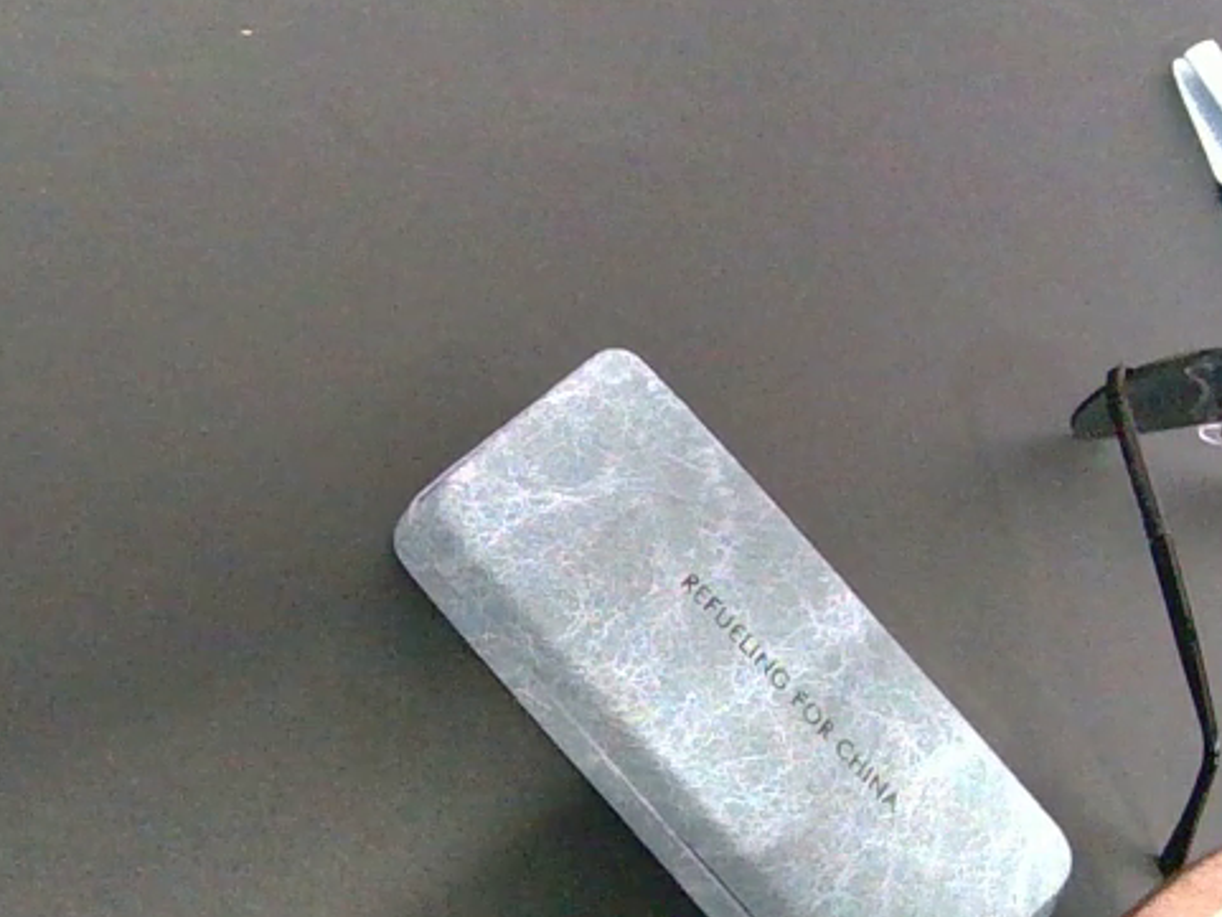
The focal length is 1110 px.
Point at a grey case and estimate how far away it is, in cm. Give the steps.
Location: (842, 824)
Edges: (634, 828), (872, 618)
Span in the image = √((872 - 634)² + (828 - 618)²) = 317 px
Physical span ≈ 7.0 cm
Depth = focal length · physical span / span in the image = 1110 · 7.0 / 317 = 24.5 cm
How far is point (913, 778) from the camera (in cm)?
23.8
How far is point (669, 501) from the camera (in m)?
0.233
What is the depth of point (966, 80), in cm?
38.0
